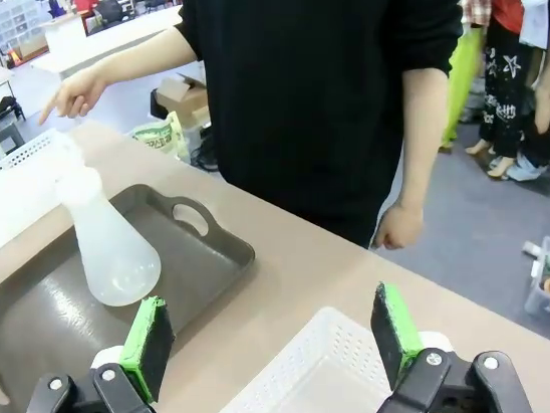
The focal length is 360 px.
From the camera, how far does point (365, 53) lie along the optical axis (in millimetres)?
427

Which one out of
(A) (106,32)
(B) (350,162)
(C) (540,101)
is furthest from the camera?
(A) (106,32)

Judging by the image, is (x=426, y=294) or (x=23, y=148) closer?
(x=426, y=294)

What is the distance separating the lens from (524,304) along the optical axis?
1.271 m

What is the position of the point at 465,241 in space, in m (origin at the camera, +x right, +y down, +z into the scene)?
(0.910, 0.162, 1.575)

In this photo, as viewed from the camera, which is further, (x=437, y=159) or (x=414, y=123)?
(x=437, y=159)

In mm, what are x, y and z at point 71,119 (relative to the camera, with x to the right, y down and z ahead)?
(-1950, -856, 3064)

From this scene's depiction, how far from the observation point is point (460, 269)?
1.464 meters

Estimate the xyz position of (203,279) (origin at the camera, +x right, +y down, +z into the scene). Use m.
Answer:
(-0.094, 0.096, 0.463)

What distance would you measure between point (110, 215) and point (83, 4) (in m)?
5.731

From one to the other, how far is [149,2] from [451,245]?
6602mm

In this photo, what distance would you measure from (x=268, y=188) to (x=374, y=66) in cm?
26.8

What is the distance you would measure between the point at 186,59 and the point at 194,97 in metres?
1.630

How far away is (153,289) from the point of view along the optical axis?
1.490 ft

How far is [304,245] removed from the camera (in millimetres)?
499

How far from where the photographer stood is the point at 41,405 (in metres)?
0.073

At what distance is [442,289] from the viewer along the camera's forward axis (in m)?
0.422

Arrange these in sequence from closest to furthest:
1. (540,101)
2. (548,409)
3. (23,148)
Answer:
(548,409) < (23,148) < (540,101)

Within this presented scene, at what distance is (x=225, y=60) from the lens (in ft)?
1.638

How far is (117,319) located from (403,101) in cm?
49.5

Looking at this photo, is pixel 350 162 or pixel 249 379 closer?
pixel 249 379

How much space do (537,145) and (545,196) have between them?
31.9 centimetres

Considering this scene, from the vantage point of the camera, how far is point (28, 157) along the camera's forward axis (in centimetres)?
69.1
